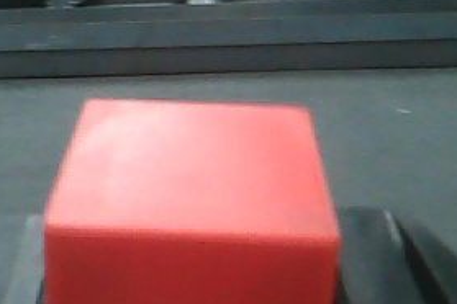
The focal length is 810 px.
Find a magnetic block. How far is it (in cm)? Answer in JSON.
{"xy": [190, 231], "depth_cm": 8.6}
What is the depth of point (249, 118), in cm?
11.1
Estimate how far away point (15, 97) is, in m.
1.073
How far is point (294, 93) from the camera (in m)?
1.040
